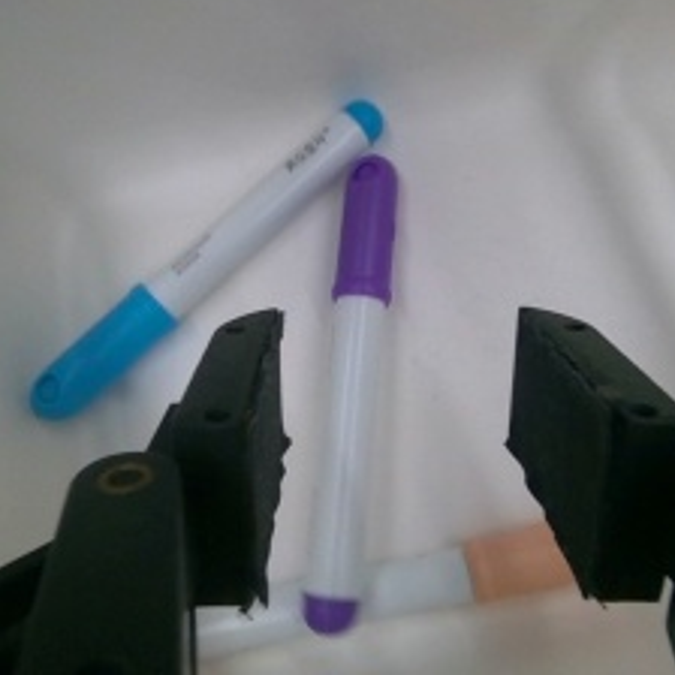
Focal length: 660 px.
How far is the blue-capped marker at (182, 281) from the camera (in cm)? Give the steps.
Real size ≈ 13.4 cm
Endpoints: (37, 414), (373, 107)
Size in pixels = √((373 - 37)² + (414 - 107)²) = 455 px
Depth = focal length × real size / size in pixels = 660 × 13.4 / 455 = 19.4 cm
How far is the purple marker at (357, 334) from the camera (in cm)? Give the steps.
Real size ≈ 14.1 cm
Endpoints: (329, 634), (374, 157)
Size in pixels = √((374 - 329)² + (634 - 157)²) = 479 px
Depth = focal length × real size / size in pixels = 660 × 14.1 / 479 = 19.4 cm
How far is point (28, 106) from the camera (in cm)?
16.5
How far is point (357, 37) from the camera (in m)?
0.172
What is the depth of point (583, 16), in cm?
18.2
